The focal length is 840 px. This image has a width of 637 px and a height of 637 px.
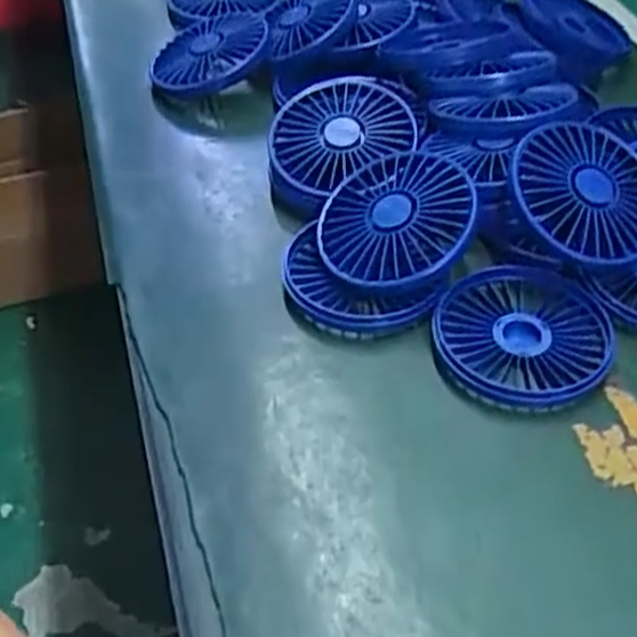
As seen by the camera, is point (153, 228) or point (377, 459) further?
point (153, 228)

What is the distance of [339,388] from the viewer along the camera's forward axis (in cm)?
40.2

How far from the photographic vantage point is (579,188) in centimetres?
43.3

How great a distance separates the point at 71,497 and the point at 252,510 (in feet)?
2.914

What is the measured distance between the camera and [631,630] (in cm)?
31.5

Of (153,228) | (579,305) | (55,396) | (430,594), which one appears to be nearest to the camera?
(430,594)

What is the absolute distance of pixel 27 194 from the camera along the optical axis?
127.2cm

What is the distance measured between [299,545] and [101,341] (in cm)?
103.8

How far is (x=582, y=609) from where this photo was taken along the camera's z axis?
321 millimetres

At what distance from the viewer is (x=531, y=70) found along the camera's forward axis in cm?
49.9

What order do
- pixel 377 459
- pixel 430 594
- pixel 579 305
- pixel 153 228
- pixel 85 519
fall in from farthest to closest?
pixel 85 519 → pixel 153 228 → pixel 579 305 → pixel 377 459 → pixel 430 594

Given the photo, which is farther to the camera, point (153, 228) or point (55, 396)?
point (55, 396)

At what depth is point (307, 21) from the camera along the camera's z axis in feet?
1.967

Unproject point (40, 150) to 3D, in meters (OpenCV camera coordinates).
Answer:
(-0.421, -0.255, 1.302)

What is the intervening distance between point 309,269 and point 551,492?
17.1 centimetres

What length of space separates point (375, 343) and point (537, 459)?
0.325 feet

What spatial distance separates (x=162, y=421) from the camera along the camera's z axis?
0.394 m

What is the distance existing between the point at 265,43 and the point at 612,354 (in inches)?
12.42

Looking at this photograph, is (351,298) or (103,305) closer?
(351,298)

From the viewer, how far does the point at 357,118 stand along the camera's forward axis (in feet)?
1.629

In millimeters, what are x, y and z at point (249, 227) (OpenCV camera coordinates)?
(-40, -53, 494)

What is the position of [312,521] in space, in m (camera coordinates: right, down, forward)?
(-0.003, 0.085, 0.351)
